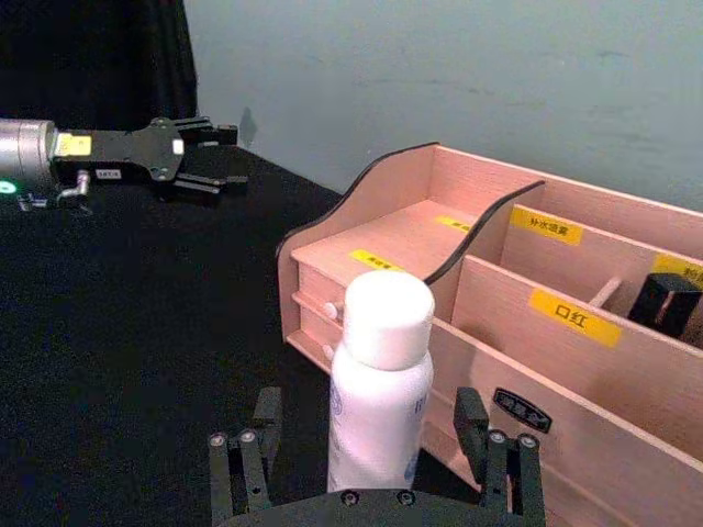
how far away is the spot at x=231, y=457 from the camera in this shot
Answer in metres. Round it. Approximately 0.13 metres.
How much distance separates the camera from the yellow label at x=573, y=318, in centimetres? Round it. Approximately 24 centimetres.
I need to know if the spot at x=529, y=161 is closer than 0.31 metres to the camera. No.
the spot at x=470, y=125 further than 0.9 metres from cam No.
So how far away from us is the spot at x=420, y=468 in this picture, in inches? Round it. Approximately 10 inches.
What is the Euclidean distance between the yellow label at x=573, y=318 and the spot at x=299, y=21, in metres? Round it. Approximately 0.57 metres.
